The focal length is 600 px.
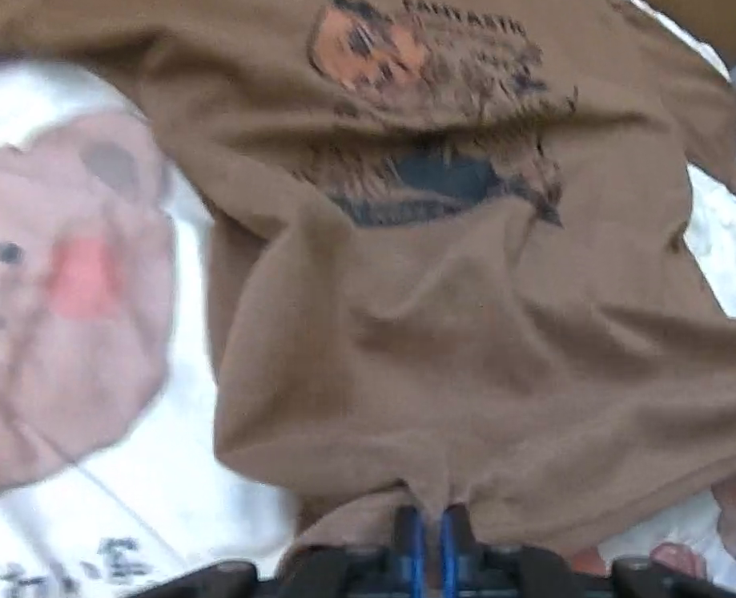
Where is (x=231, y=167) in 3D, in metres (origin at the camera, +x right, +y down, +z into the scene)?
(-0.063, -0.061, 0.264)

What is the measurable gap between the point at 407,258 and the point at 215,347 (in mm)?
107

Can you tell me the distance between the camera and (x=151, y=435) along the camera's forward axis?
23.3 centimetres

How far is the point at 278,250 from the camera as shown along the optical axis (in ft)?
0.827

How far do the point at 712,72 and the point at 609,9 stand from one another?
160 mm

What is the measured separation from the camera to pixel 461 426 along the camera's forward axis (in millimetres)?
281

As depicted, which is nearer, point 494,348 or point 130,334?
point 130,334

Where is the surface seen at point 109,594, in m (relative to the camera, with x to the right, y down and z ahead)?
(-0.107, 0.113, 0.199)

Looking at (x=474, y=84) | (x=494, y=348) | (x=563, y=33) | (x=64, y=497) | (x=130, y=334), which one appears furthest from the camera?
(x=563, y=33)

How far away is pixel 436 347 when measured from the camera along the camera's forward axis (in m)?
0.288

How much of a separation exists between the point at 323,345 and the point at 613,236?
226mm

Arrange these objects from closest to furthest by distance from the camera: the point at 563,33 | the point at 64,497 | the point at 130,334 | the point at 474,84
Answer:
the point at 64,497 → the point at 130,334 → the point at 474,84 → the point at 563,33

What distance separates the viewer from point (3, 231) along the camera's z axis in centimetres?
22.3

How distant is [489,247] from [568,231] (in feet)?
0.267

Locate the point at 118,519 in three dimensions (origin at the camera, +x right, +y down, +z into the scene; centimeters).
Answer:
(-10.4, 8.6, 21.4)

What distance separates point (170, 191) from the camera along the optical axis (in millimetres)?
269

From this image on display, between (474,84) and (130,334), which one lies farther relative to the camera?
(474,84)

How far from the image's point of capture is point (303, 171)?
0.292 meters

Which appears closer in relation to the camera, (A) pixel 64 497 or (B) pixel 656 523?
(A) pixel 64 497

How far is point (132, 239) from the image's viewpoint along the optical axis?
0.819 feet

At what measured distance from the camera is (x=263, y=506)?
0.794 ft

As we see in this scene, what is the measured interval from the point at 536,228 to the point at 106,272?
24.5 cm

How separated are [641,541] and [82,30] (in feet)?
1.432
